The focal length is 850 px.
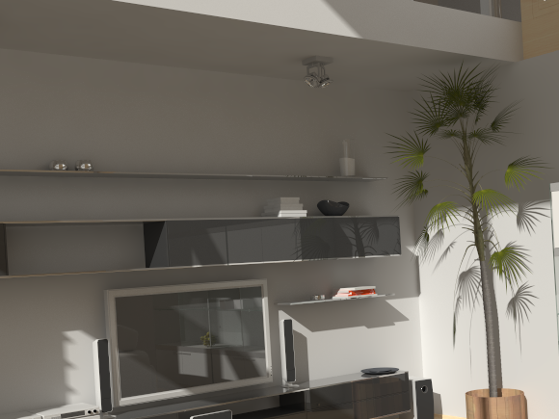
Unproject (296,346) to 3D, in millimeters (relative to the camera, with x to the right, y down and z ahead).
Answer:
(124, 1006, 6230)

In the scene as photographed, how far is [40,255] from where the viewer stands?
16.9ft

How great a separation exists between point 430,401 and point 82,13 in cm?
389

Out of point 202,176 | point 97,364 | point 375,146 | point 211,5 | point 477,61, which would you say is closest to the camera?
point 211,5

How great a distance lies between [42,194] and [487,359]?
3.50m

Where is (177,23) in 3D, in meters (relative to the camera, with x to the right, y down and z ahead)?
(-0.56, -1.03, 4.83)

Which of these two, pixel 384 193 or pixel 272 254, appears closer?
pixel 272 254

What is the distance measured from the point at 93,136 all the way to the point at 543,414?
3.68 metres

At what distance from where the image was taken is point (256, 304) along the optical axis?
5945 mm

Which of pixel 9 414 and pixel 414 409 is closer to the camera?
pixel 9 414

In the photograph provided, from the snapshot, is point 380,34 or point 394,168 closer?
point 380,34

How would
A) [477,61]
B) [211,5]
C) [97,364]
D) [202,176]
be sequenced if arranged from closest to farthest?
[211,5] < [97,364] < [202,176] < [477,61]

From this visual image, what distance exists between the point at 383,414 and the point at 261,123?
7.64ft

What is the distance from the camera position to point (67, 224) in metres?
5.20

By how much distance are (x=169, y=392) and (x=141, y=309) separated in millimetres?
575

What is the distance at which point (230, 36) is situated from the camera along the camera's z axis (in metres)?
5.15

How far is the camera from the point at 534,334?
6113mm

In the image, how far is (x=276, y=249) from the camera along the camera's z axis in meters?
5.83

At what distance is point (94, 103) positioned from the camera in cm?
546

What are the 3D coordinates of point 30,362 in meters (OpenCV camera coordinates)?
(-1.48, 0.91, 5.04)

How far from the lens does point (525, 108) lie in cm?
619

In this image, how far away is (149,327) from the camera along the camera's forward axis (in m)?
5.43

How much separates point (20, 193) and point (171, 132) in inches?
44.2
